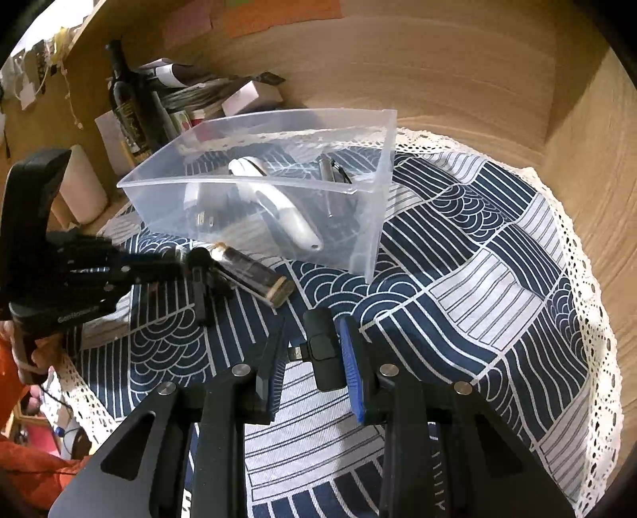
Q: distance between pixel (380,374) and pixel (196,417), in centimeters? 6.3 cm
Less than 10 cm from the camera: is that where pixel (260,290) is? no
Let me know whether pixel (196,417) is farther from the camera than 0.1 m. no
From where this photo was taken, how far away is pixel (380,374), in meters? 0.075 m
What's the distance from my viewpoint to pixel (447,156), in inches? 9.9 in
